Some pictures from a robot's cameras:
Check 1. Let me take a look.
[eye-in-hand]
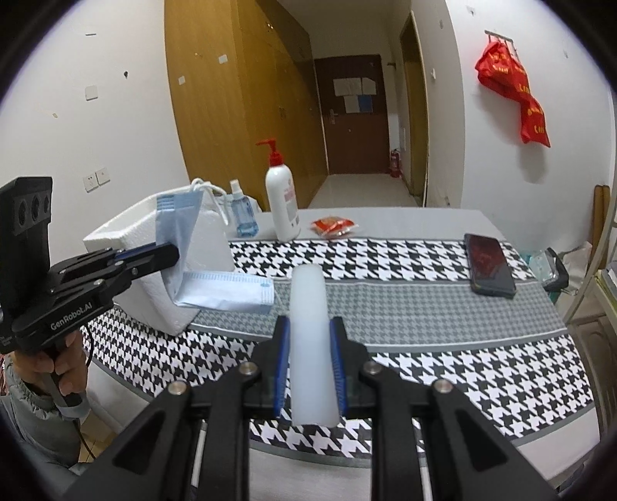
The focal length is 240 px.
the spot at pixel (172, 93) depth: 1173 mm.
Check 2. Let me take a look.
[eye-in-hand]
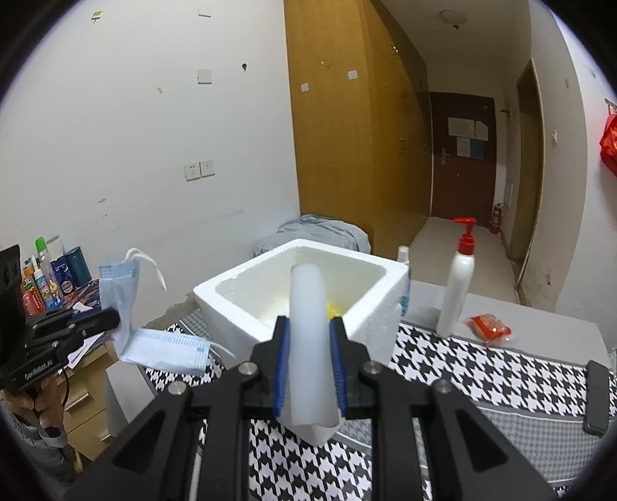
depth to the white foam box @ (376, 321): 199 mm.
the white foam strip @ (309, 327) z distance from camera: 122 mm.
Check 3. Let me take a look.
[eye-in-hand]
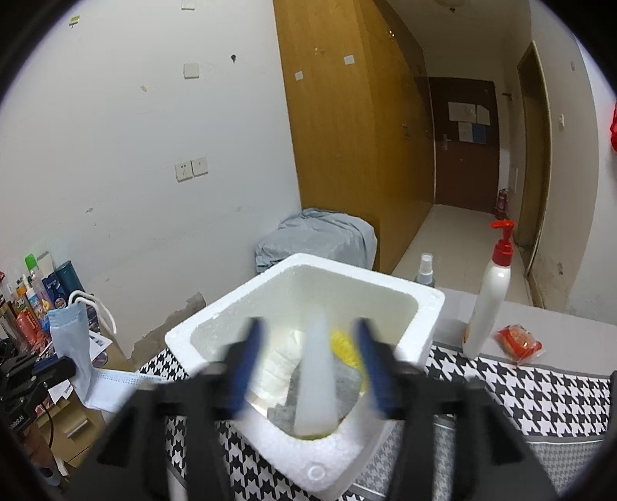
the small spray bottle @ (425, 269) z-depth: 303 mm.
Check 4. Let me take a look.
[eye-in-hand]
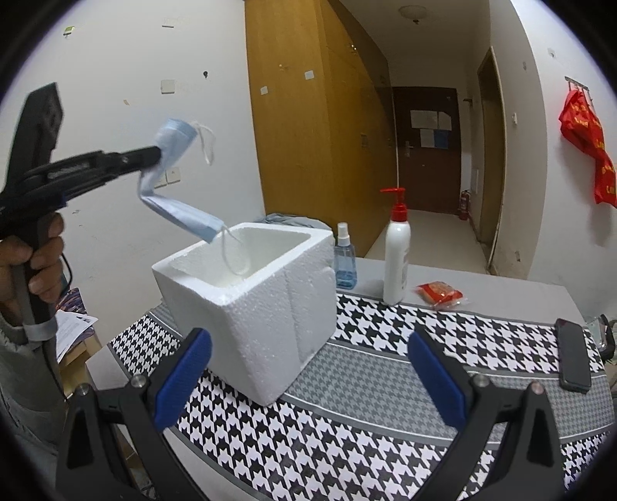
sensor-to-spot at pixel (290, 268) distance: 227 mm.
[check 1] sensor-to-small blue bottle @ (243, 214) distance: 491 mm.
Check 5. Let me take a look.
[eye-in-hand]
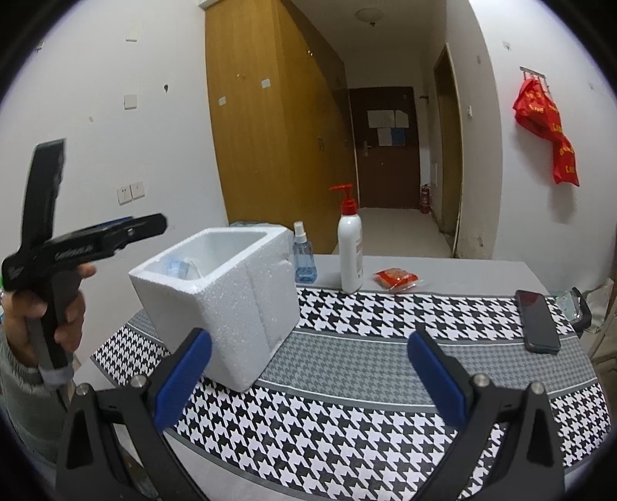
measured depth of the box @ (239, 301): 243 mm.
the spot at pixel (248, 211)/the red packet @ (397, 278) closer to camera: The red packet @ (397, 278).
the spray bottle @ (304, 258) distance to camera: 492 mm.
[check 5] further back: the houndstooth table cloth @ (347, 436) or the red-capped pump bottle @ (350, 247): The red-capped pump bottle.
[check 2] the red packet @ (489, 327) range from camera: 309 mm.
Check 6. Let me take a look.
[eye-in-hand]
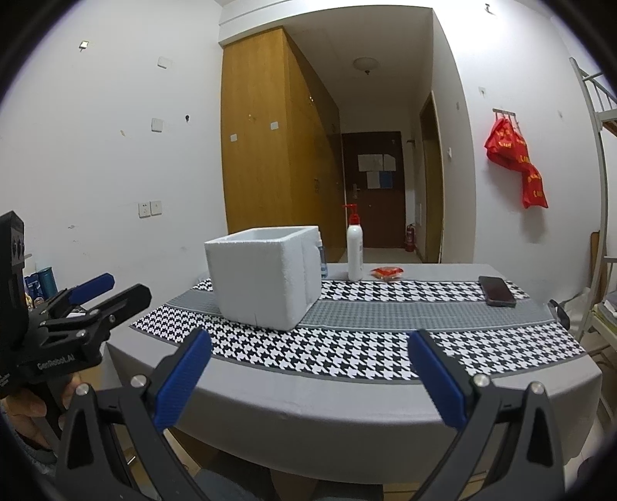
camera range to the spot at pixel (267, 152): 1610 mm.
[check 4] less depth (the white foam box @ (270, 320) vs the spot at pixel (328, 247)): The white foam box @ (270, 320).
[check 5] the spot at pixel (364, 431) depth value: 204 mm.
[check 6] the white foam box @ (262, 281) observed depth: 389 mm.
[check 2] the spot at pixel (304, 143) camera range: 1499 mm.
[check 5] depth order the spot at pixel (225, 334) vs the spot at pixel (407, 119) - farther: The spot at pixel (407, 119).
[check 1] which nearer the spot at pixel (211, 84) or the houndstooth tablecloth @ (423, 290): The houndstooth tablecloth @ (423, 290).
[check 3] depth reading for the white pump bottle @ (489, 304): 225 mm.
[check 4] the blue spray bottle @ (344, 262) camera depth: 452 mm.
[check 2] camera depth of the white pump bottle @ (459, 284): 297 mm.
